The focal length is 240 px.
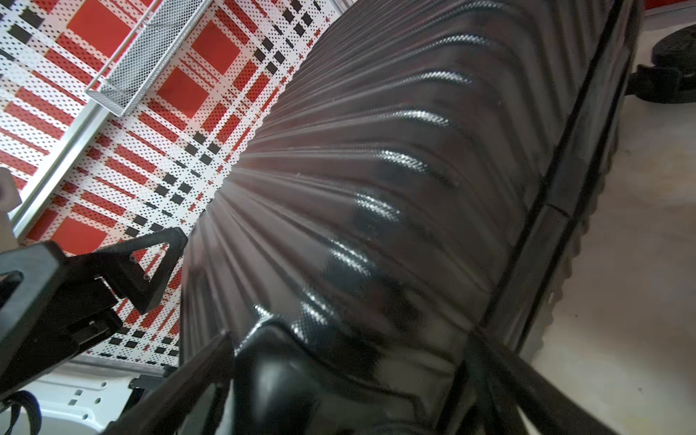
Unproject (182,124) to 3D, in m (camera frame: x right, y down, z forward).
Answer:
(-0.371, -0.189, 0.544)

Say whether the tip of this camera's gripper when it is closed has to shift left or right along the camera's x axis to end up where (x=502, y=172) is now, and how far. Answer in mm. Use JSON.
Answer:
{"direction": "right", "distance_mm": 70}

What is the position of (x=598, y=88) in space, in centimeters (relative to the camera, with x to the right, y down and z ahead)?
(14.4, -6.8, 14.0)

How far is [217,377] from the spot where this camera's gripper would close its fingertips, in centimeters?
4.8

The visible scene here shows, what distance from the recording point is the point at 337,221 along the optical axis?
112mm

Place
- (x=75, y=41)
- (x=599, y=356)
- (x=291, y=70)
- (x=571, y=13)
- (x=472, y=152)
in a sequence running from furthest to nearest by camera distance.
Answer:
(x=291, y=70) → (x=75, y=41) → (x=599, y=356) → (x=571, y=13) → (x=472, y=152)

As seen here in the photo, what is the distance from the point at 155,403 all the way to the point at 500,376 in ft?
0.331

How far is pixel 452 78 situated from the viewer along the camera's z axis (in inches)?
4.32

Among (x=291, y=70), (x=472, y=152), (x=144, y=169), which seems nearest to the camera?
(x=472, y=152)

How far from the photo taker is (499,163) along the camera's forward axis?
110 mm

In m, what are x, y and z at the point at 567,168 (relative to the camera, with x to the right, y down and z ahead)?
(0.120, -0.024, 0.134)

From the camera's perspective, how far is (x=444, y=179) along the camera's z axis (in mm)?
100

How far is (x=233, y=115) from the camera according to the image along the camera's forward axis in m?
0.586

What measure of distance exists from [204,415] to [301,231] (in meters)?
0.075

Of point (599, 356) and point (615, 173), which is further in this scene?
point (615, 173)

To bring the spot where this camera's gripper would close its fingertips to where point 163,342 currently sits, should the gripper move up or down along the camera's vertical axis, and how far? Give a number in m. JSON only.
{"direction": "down", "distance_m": 0.287}

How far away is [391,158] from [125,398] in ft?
1.624

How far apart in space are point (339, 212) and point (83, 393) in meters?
0.491

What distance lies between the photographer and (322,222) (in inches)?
4.69

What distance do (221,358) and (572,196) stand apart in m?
0.185

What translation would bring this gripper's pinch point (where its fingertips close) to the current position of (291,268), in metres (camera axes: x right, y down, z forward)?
(-0.027, -0.027, 0.020)

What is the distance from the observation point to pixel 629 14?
0.151 meters

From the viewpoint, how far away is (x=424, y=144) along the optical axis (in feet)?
0.338

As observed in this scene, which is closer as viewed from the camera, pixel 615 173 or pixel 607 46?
pixel 607 46

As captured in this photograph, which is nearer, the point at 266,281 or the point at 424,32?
the point at 266,281

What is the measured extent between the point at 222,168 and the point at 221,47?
0.820 ft

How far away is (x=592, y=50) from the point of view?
139mm
